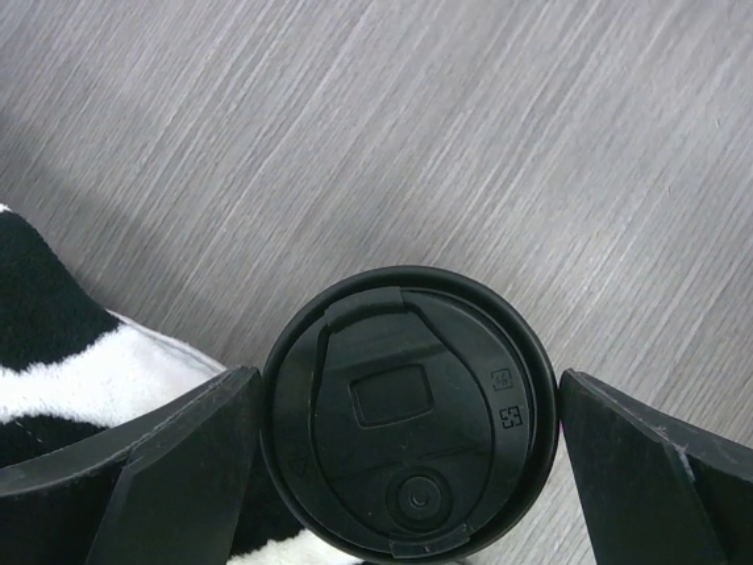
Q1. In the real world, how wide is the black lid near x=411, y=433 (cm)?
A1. roughly 8.0cm

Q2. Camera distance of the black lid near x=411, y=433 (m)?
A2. Maybe 0.141m.

